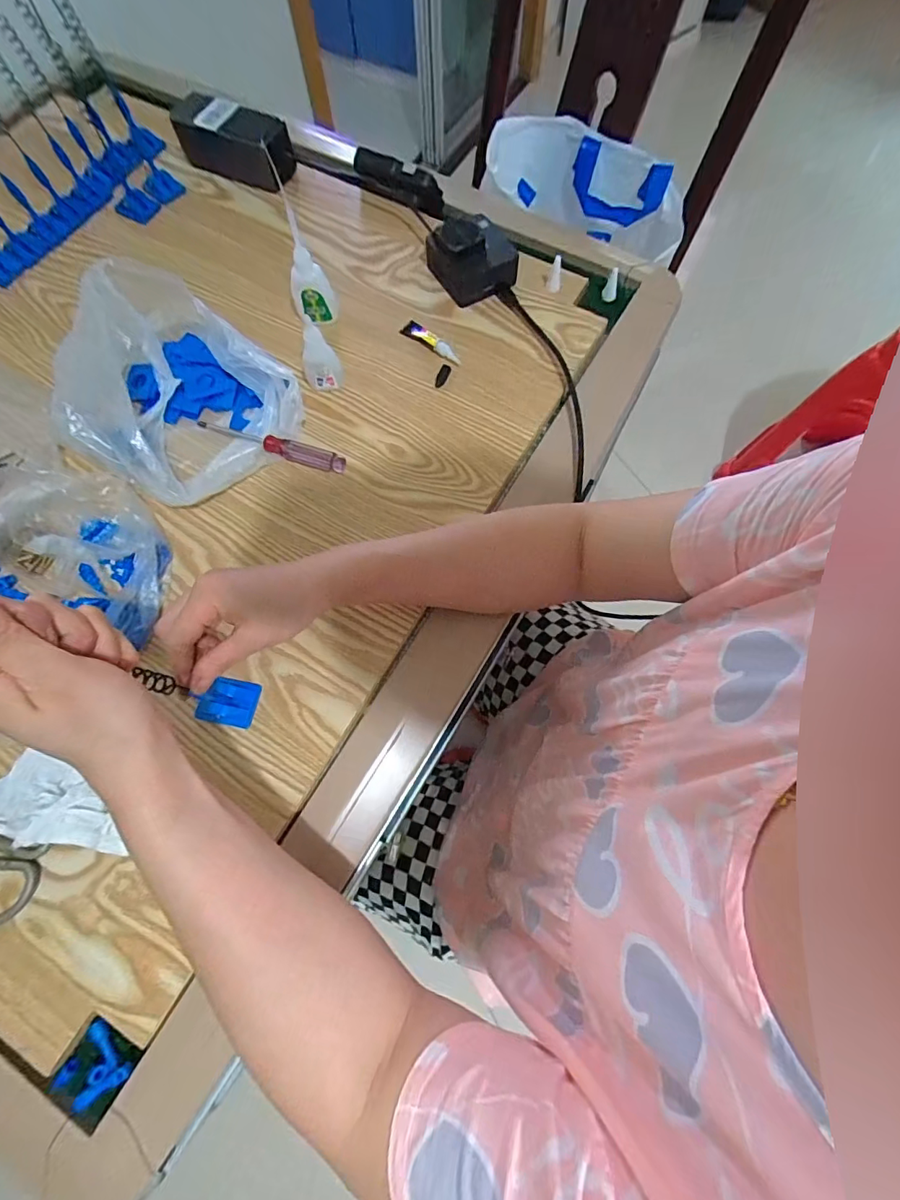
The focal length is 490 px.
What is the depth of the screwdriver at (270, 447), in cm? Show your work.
Edge pixels: (195, 422), (346, 467)
Real size across the line of sight: about 14.5 cm
Size in pixels = sqrt((346 - 195)^2 + (467 - 422)^2) = 158 px
Depth = focal length * real size / size in pixels = 490 * 14.5 / 158 = 45.0 cm
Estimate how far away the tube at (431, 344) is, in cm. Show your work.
Edge pixels: (402, 328), (459, 362)
Real size across the line of sight: about 6.7 cm
Size in pixels = sqrt((459 - 402)^2 + (362 - 328)^2) = 66 px
Depth = focal length * real size / size in pixels = 490 * 6.7 / 66 = 49.7 cm
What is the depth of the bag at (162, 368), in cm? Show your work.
Edge pixels: (90, 267), (295, 437)
Real size across the line of sight: about 23.6 cm
Size in pixels = sqrt((295 - 90)^2 + (437 - 267)^2) = 266 px
Depth = focal length * real size / size in pixels = 490 * 23.6 / 266 = 43.5 cm
